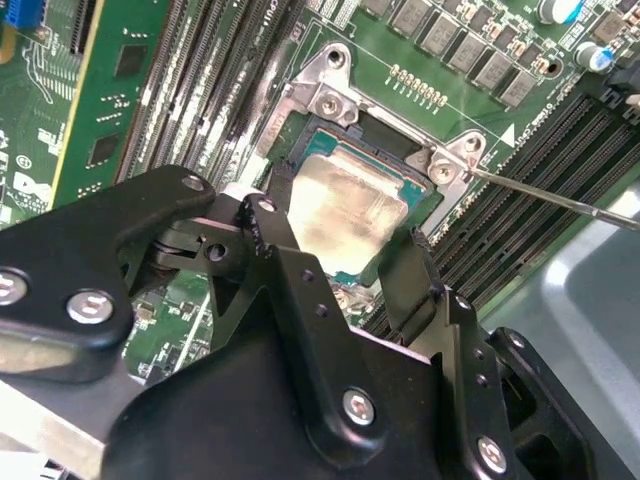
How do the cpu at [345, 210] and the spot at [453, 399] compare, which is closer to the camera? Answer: The spot at [453, 399].
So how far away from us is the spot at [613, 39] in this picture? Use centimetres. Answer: 11.9 cm.
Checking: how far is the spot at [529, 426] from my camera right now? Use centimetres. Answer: 9.1 cm.
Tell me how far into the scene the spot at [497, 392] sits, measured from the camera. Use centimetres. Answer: 8.3 cm.
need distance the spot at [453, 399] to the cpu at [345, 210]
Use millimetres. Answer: 82 mm.
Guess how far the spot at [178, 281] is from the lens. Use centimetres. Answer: 17.6 cm.
